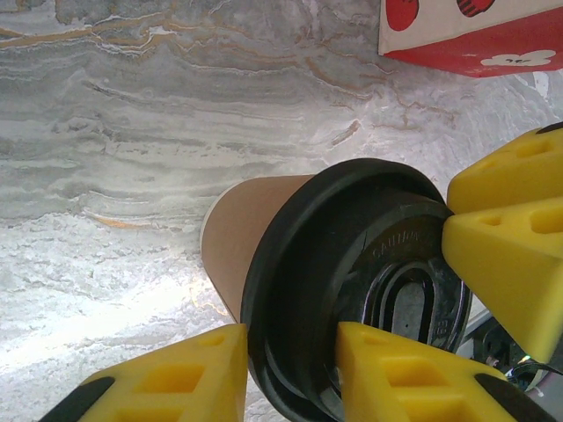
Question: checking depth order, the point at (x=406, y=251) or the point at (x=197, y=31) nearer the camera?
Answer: the point at (x=406, y=251)

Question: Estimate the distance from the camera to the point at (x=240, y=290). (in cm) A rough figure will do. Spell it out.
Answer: eleven centimetres

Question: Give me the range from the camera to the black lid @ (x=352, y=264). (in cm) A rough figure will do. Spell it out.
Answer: nine centimetres

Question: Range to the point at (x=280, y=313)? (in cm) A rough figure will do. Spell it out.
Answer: nine centimetres

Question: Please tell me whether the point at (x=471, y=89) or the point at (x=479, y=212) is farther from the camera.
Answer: the point at (x=471, y=89)

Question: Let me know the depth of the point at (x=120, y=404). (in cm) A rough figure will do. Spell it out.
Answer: six centimetres

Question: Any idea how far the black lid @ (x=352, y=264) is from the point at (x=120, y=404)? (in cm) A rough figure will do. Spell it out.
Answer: six centimetres

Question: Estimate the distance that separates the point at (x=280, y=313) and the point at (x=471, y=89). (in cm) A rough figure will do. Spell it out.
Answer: twenty-six centimetres

